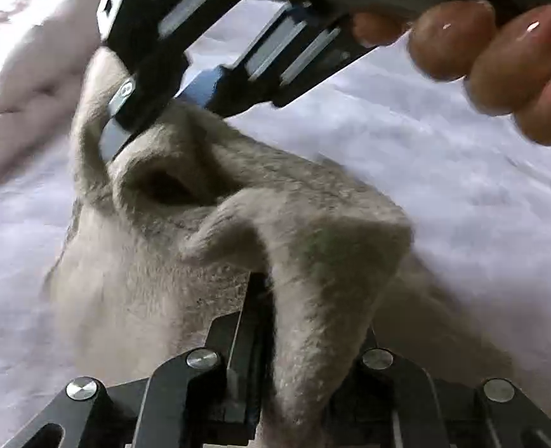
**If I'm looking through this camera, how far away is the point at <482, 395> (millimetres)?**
Around 66 millimetres.

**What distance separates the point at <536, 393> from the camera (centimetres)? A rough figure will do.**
Approximately 18 centimetres.

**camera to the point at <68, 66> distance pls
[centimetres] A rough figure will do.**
Looks like 53 centimetres.

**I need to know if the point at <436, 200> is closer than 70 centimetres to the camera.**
yes

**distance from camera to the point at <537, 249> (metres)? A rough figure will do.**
0.23 metres from the camera.

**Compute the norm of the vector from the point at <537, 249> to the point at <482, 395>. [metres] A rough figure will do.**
It comes to 0.21 metres.

